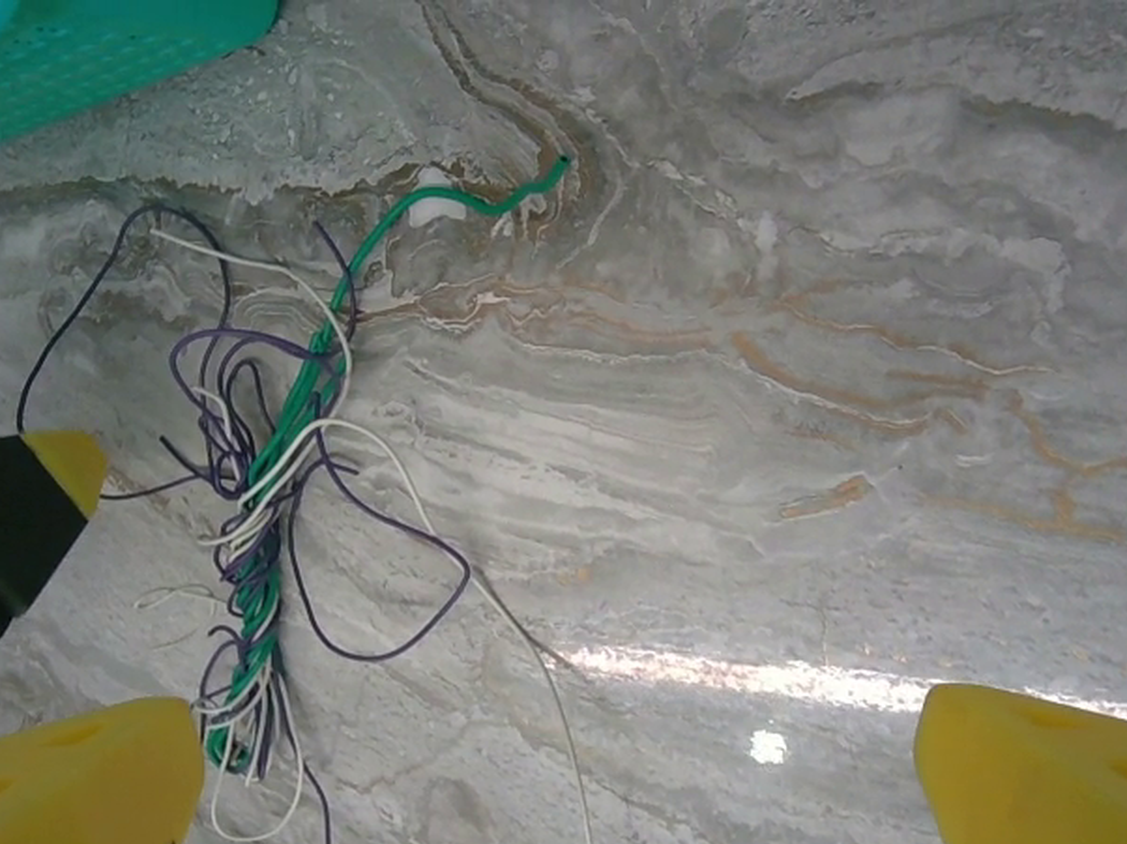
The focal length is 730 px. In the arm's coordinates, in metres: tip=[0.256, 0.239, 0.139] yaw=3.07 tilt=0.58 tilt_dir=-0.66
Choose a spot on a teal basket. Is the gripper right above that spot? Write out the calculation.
Teal basket: pixel (30, 60)
Spot straight below the gripper: (769, 523)
Offset right in the picture: about -0.204 m
Offset up in the picture: about 0.138 m
Picture right, in the arm's axes = (cos(yaw), sin(yaw)) = (cos(3.07), sin(3.07)) = (-0.997, 0.072)
Picture up, in the arm's axes = (-sin(yaw), cos(yaw)) = (-0.072, -0.997)
Move = offset right * picture right + offset up * picture up = -0.204 * (-0.997, 0.072) + 0.138 * (-0.072, -0.997) = (0.193, -0.152) m
Goal = tip + move = (0.256, 0.239) + (0.193, -0.152) = (0.449, 0.087) m
Distance to move = sqrt(0.193^2 + (-0.152)^2) = 0.246 m
Lined up (within 0.02 m)? 0.246 >= 0.02, so no
